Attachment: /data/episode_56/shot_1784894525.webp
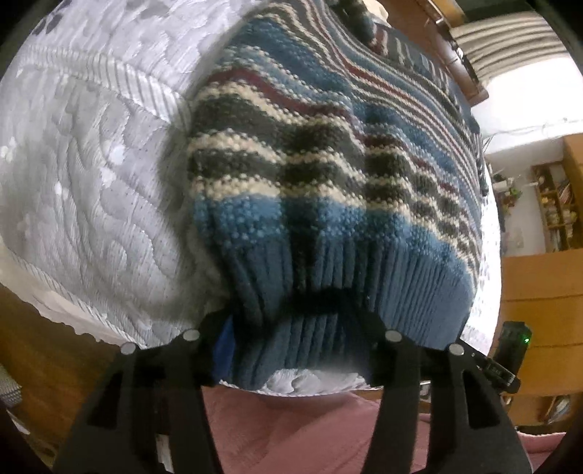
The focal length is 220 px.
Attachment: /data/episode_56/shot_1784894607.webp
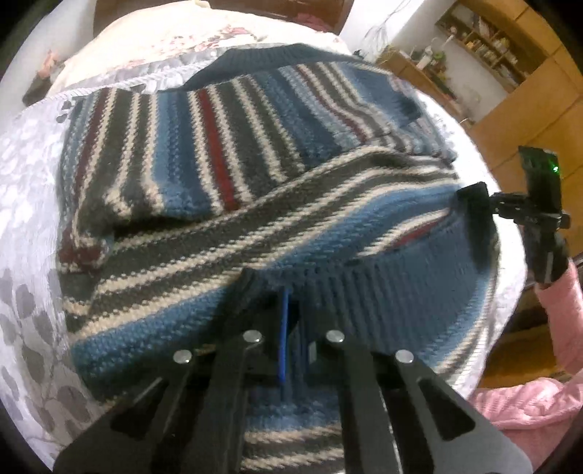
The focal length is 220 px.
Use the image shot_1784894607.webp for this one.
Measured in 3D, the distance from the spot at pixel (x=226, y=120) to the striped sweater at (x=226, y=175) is 6.1 centimeters.
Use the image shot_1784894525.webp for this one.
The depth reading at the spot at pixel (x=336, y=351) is 12.0 centimeters.
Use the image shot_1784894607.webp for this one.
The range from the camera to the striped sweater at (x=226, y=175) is 15.4 centimeters.
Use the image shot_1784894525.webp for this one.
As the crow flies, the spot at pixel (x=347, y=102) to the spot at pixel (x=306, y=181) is 6.4 centimeters.
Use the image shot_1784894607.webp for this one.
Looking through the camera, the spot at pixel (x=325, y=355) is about 7.8 centimeters away.
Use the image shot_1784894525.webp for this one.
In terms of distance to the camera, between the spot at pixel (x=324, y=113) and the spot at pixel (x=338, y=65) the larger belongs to the spot at pixel (x=338, y=65).
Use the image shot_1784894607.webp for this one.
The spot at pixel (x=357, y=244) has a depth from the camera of 15.9 centimeters.
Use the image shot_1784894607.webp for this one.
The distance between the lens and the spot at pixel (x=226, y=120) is 17.1 centimeters.
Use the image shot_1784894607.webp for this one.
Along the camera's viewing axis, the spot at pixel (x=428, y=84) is 142.5 centimeters out.
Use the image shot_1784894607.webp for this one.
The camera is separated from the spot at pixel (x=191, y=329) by 11.8 centimeters.
